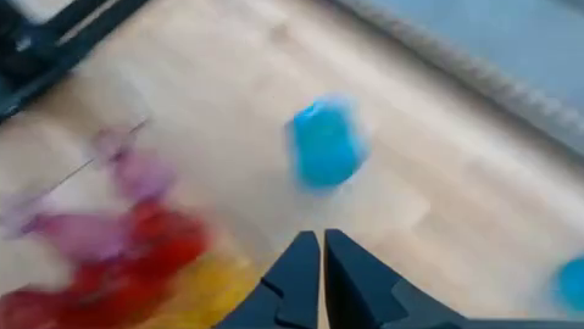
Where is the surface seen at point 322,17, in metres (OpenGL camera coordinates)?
(0.044, 0.214, -0.588)

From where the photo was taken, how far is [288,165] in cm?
50.0

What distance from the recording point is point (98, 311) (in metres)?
0.320

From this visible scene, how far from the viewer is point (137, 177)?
500 mm

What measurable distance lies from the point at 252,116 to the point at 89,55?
0.899 feet

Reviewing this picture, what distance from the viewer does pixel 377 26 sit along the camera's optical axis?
0.570m

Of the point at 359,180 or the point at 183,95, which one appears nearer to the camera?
the point at 359,180

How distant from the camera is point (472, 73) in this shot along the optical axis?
1.729 feet

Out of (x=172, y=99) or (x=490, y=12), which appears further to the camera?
(x=490, y=12)

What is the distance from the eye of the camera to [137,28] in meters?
0.601

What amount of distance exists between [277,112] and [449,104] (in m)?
0.224

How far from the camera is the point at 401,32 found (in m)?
0.559

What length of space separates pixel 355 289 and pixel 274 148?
1.456 ft

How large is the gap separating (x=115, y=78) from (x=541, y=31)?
5.483ft

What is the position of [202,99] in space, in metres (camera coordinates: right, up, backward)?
(-0.122, 0.089, -0.545)

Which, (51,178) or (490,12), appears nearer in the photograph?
(51,178)

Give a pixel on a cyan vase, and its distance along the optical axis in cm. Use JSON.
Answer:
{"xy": [326, 143], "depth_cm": 38.7}

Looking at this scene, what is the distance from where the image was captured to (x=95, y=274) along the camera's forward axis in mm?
323
